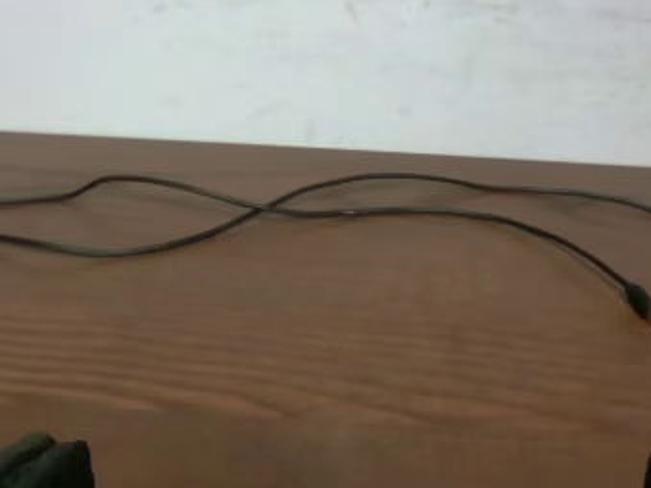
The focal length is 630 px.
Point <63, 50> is 0.080 meters above the table.
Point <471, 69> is 0.085 meters above the table.
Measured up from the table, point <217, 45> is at 0.092 meters.
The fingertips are 0.163 meters off the table.
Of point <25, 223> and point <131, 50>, point <25, 223> is lower.
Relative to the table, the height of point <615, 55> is 0.105 meters.
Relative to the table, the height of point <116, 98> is 0.038 meters.
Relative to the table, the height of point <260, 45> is 0.095 meters.
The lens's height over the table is 0.242 meters.
